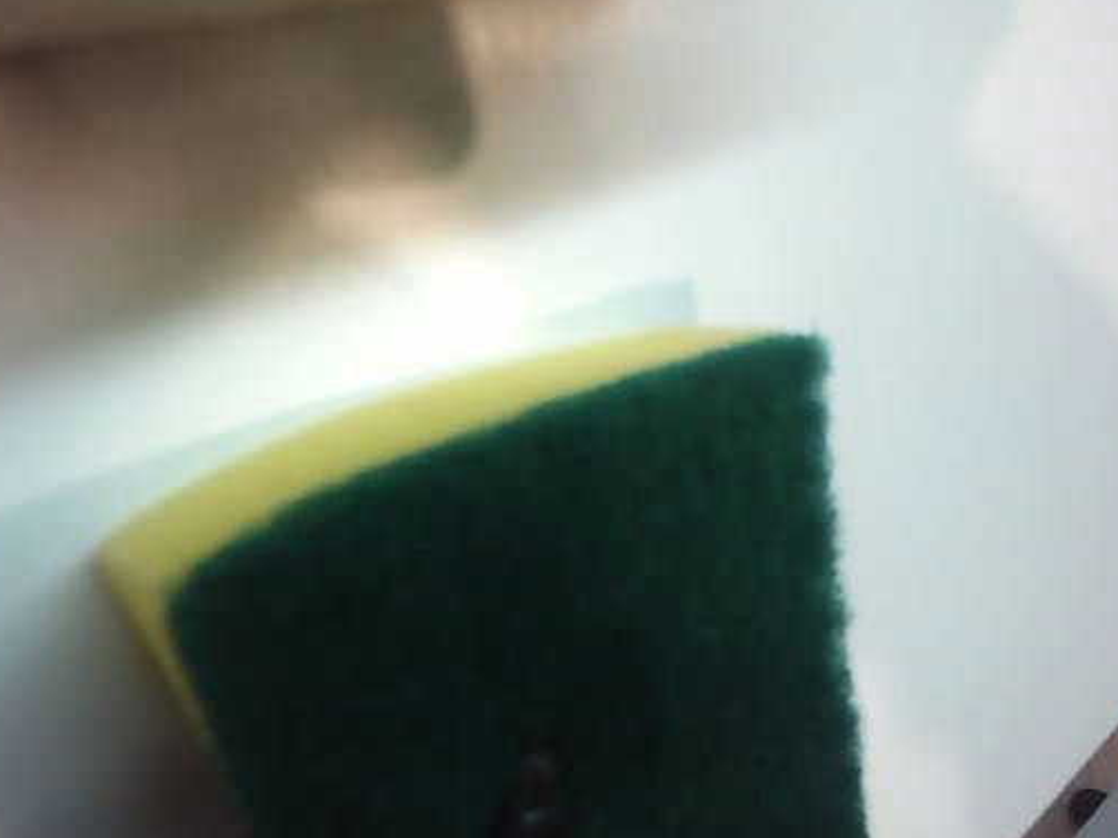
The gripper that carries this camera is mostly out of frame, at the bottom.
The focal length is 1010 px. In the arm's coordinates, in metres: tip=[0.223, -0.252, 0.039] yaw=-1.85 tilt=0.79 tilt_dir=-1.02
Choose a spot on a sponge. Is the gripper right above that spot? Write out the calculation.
Sponge: pixel (559, 554)
Spot straight below the gripper: (422, 805)
Offset right in the picture ≈ 0.009 m
Offset up in the picture ≈ 0.023 m
Picture right, in the arm's axes = (cos(yaw), sin(yaw)) = (cos(-1.85), sin(-1.85)) = (-0.276, -0.961)
Picture up, in the arm's axes = (-sin(yaw), cos(yaw)) = (0.961, -0.276)
Move = offset right * picture right + offset up * picture up = 0.009 * (-0.276, -0.961) + 0.023 * (0.961, -0.276) = (0.020, -0.015) m
Target = tip + move = (0.223, -0.252) + (0.020, -0.015) = (0.243, -0.267) m
Length of the move = sqrt(0.020^2 + (-0.015)^2) = 0.025 m
Lined up (within 0.02 m)? 0.025 >= 0.02, so no
